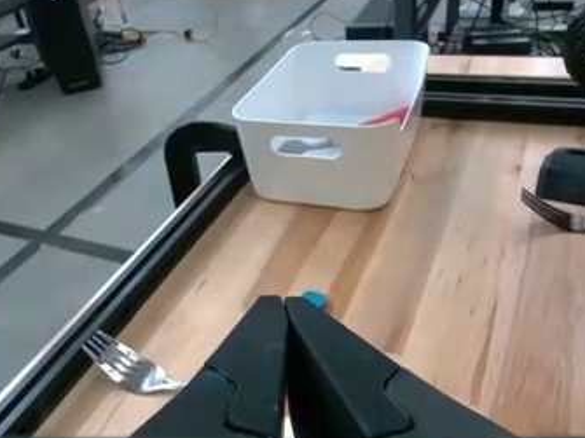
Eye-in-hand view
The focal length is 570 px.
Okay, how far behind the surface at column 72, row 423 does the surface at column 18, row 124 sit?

2733 millimetres

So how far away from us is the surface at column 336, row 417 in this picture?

71 millimetres

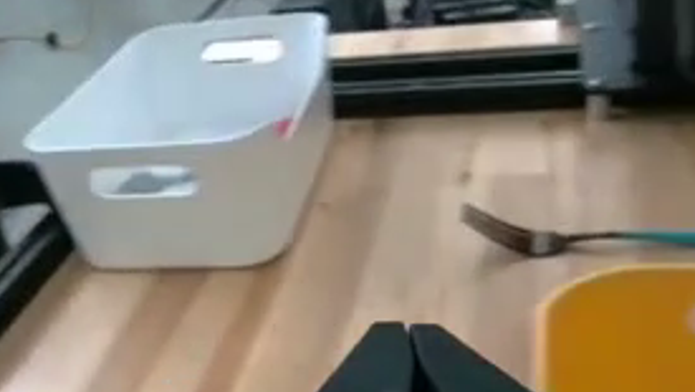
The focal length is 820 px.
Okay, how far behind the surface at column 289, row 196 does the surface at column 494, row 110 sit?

120 millimetres

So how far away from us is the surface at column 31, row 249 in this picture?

466 millimetres

